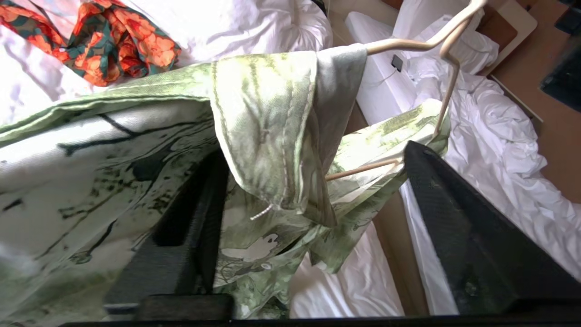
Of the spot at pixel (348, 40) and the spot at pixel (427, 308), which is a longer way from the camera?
spot at pixel (348, 40)
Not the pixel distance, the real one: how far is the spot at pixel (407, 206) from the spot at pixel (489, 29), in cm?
174
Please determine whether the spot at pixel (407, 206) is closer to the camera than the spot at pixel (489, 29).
yes
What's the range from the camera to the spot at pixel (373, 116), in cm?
168
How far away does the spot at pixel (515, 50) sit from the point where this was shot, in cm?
217
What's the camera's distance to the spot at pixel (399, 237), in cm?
136
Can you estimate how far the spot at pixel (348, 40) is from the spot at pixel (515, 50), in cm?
139
